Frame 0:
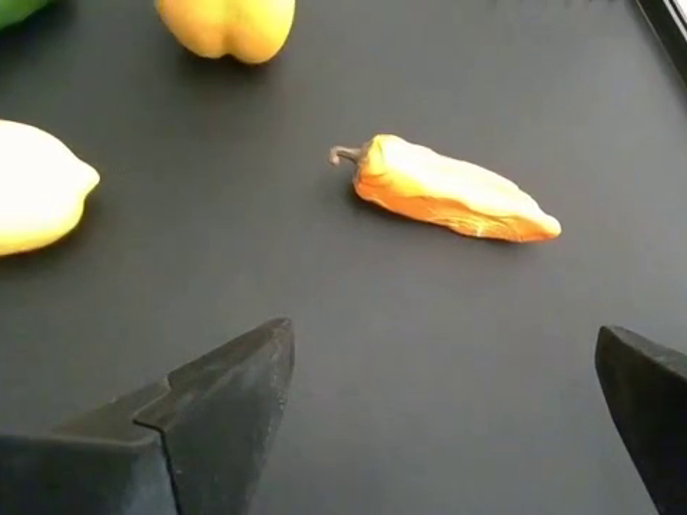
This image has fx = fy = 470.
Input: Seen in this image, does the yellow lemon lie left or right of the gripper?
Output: left
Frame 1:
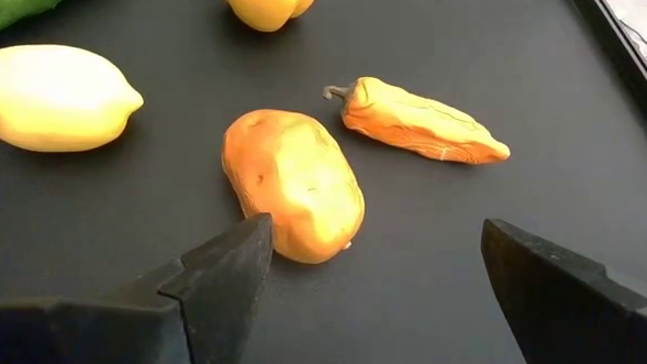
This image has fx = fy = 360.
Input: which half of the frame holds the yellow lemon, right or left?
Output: left
